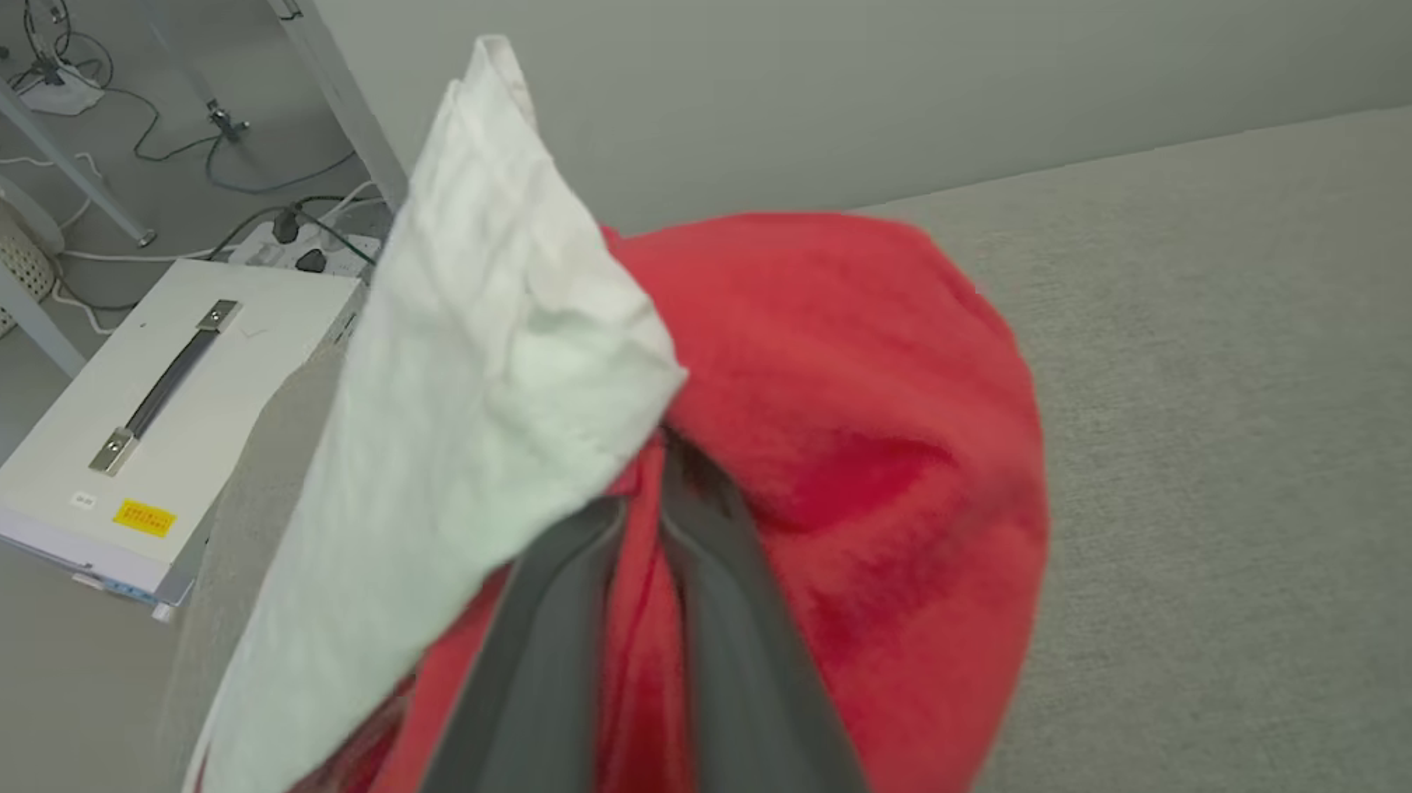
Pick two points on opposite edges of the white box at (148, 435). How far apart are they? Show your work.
Physical size ≈ 29.8 cm
Endpoints: (66, 567), (255, 267)
Size in pixels = √((255 - 66)² + (567 - 267)²) = 355 px
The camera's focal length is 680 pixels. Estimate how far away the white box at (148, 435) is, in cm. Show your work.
Distance from the camera = focal length × physical size / size in pixels = 680 × 29.8 / 355 = 57.1 cm
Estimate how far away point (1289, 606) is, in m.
0.187
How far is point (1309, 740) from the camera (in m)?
0.168
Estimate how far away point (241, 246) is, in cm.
87.2
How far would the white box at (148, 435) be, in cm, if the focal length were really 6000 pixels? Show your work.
Distance from the camera = focal length × physical size / size in pixels = 6000 × 29.8 / 355 = 503.7 cm
